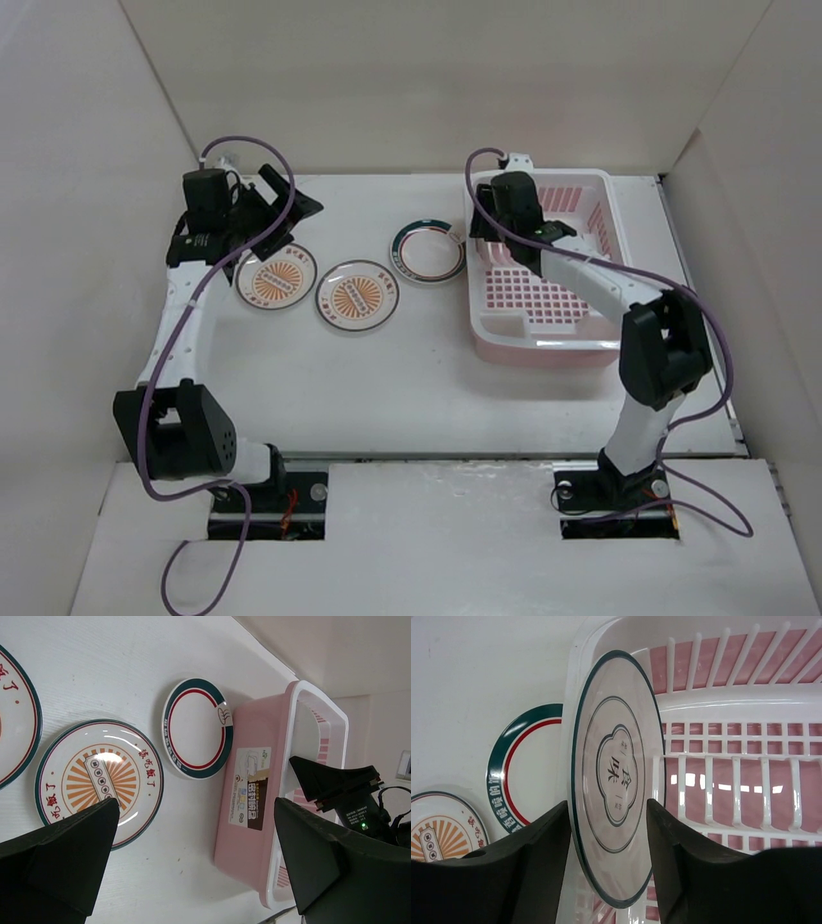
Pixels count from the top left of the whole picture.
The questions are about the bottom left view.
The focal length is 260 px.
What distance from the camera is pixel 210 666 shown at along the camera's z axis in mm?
503

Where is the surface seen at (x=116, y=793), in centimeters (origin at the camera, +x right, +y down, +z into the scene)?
(-12.6, 3.5, 37.2)

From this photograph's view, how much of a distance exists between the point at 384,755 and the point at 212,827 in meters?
0.626

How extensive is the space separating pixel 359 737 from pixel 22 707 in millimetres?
915

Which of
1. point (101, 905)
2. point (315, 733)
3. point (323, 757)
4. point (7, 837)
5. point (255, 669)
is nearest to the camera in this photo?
point (7, 837)

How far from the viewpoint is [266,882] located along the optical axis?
1.374 feet

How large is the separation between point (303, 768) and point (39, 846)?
396 millimetres

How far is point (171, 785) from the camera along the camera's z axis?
45.1 cm

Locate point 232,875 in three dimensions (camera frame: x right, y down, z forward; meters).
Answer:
(0.051, 0.203, 0.498)

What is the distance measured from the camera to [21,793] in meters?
0.292

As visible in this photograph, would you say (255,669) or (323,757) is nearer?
(255,669)

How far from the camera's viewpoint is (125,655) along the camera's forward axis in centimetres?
37.5

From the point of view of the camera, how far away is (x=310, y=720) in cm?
43.8

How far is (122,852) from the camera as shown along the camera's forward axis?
389 millimetres

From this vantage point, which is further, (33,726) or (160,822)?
(160,822)

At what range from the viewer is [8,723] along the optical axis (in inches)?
10.92

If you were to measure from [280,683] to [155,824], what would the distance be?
0.503 meters
